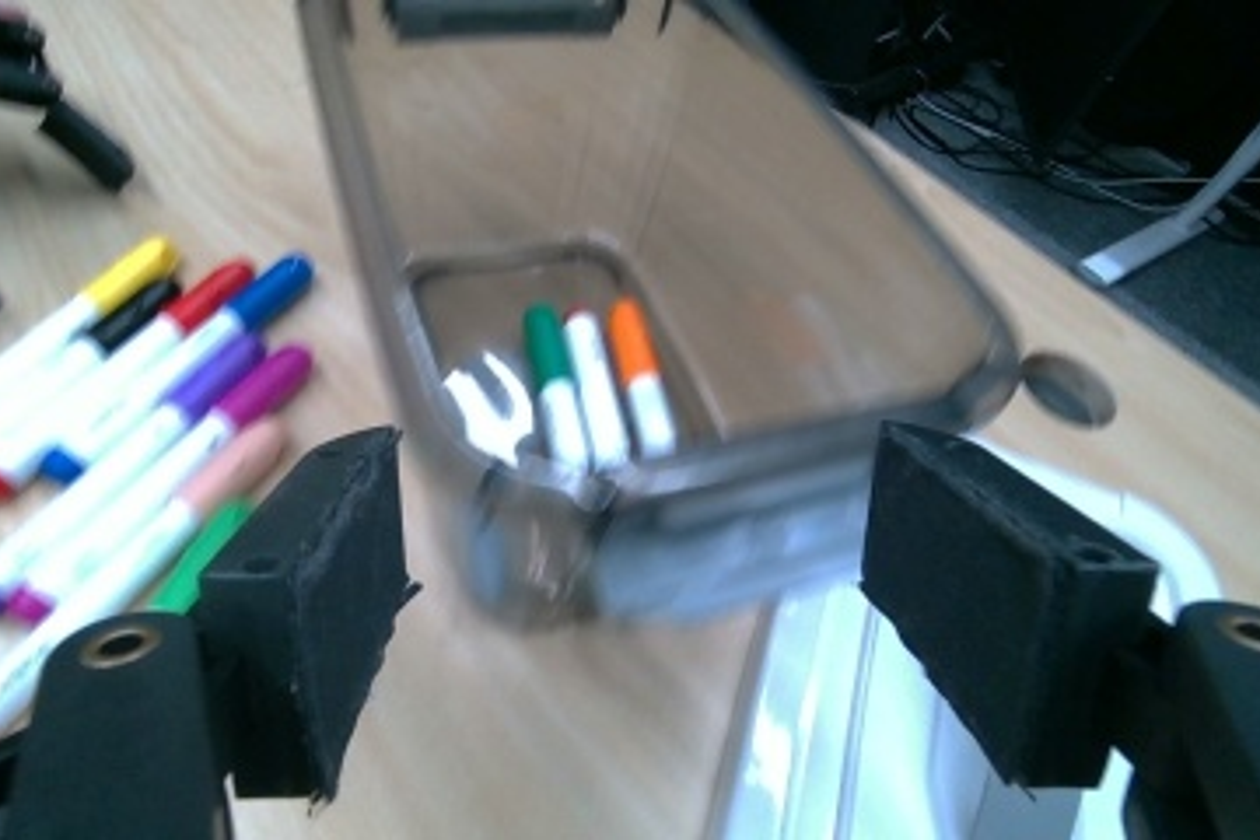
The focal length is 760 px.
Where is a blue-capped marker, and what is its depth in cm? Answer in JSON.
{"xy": [281, 285], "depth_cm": 32.7}
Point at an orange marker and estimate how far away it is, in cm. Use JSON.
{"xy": [638, 372], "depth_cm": 31.8}
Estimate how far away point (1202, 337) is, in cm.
147.7
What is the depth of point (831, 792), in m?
0.24
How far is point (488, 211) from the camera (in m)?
0.37
